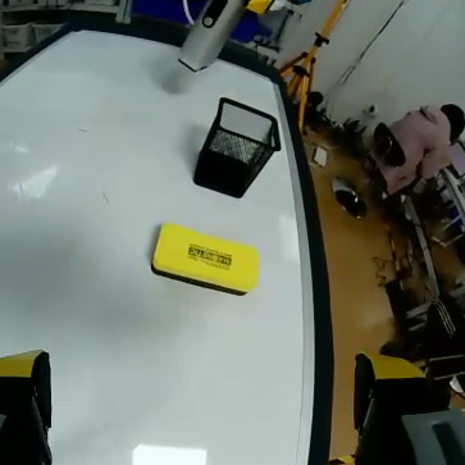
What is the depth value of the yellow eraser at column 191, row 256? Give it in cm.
26.7
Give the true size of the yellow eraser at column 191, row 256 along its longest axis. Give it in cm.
10.9
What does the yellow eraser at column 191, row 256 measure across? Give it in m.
0.052
